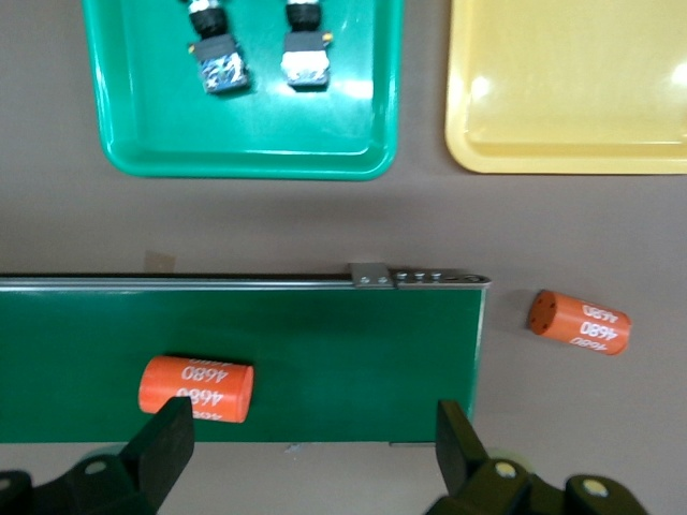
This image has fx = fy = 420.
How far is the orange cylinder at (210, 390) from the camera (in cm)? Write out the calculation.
Physical size ≈ 8.8 cm
Edge pixels: (141, 382), (250, 395)
Size in pixels = √((250 − 141)² + (395 − 382)²) = 110 px
Distance from the camera = focal length × physical size / size in pixels = 420 × 8.8 / 110 = 33.6 cm
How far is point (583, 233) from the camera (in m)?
0.400
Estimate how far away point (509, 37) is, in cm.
35.0
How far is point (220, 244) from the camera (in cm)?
39.9
